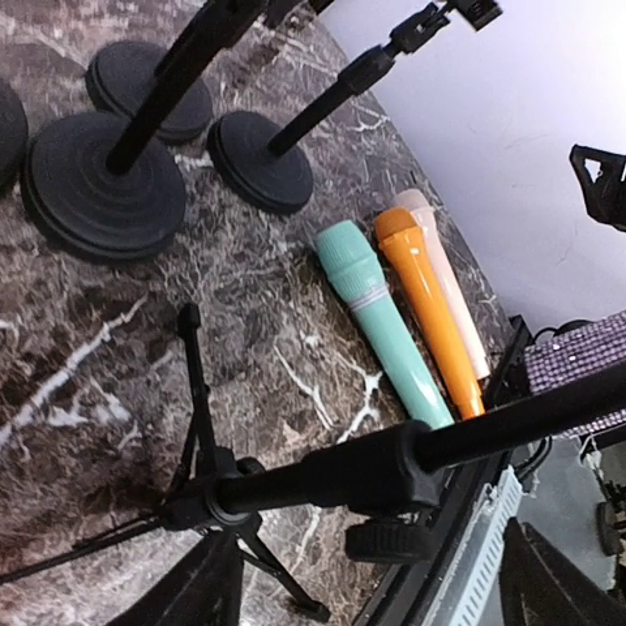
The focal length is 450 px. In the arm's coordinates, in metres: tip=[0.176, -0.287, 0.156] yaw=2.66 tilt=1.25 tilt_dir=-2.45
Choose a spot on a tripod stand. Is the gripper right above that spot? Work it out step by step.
Tripod stand: pixel (191, 507)
Going straight down, the gripper lands at: (361, 553)
Offset right in the picture ≈ 0.000 m
Offset up in the picture ≈ 0.021 m
Picture right, in the arm's axes = (cos(yaw), sin(yaw)) = (cos(2.66), sin(2.66)) = (-0.886, 0.463)
Picture up, in the arm's axes = (-sin(yaw), cos(yaw)) = (-0.463, -0.886)
Move = offset right * picture right + offset up * picture up = 0.000 * (-0.886, 0.463) + 0.021 * (-0.463, -0.886) = (-0.010, -0.019) m
Goal = tip + move = (0.176, -0.287) + (-0.010, -0.019) = (0.166, -0.306) m
Distance to move = sqrt((-0.010)^2 + (-0.019)^2) = 0.021 m
Lined up (within 0.02 m)? 0.021 >= 0.02, so no
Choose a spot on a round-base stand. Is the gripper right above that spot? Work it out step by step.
Round-base stand: pixel (277, 185)
Going straight down, the gripper lands at: (361, 553)
Offset right in the picture ≈ 0.035 m (measured parallel to the ground, though from here the point appears left of the landing spot)
Offset up in the picture ≈ 0.286 m
Picture right, in the arm's axes = (cos(yaw), sin(yaw)) = (cos(2.66), sin(2.66)) = (-0.886, 0.463)
Picture up, in the arm's axes = (-sin(yaw), cos(yaw)) = (-0.463, -0.886)
Move = offset right * picture right + offset up * picture up = 0.035 * (-0.886, 0.463) + 0.286 * (-0.463, -0.886) = (-0.163, -0.237) m
Goal = tip + move = (0.176, -0.287) + (-0.163, -0.237) = (0.013, -0.524) m
Distance to move = sqrt((-0.163)^2 + (-0.237)^2) = 0.288 m
Lined up (within 0.02 m)? 0.288 >= 0.02, so no
